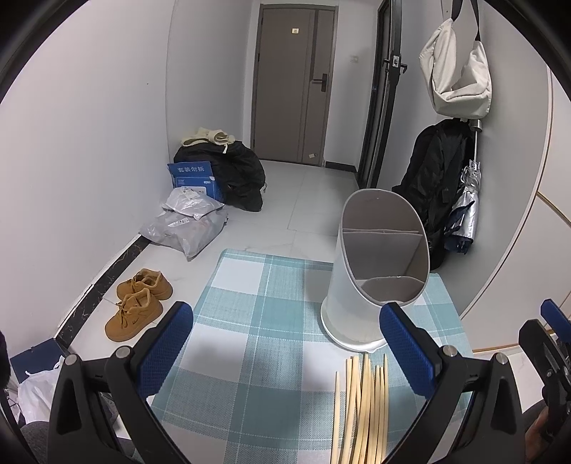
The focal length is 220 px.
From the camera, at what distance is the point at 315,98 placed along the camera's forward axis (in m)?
1.972

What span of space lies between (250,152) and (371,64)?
5.787 ft

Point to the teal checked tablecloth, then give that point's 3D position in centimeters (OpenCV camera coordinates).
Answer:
(264, 321), at (-2.8, 10.7, 28.7)

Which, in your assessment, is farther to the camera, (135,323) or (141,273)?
(141,273)

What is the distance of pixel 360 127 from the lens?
6.770 feet

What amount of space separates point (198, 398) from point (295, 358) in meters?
0.128

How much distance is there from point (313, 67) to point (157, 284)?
94.11 inches

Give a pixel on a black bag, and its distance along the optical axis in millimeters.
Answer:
(236, 175), 1214 millimeters

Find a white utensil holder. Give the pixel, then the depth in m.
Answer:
[371,286], 0.206 m

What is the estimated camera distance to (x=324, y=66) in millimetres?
1730

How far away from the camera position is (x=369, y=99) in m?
1.848

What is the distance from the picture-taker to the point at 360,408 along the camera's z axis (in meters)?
0.185

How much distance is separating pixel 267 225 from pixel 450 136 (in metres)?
1.066

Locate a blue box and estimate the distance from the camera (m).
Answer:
(195, 178), 1.168 m

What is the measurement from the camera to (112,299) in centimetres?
71.5

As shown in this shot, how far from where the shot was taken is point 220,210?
3.957ft

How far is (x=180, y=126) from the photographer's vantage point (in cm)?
113.1

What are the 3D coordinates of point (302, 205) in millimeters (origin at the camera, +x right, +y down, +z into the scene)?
(122, -268, 1543)

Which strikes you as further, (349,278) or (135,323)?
(135,323)

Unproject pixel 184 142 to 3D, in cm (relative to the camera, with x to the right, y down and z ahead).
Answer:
(-61.7, -61.6, 115.0)
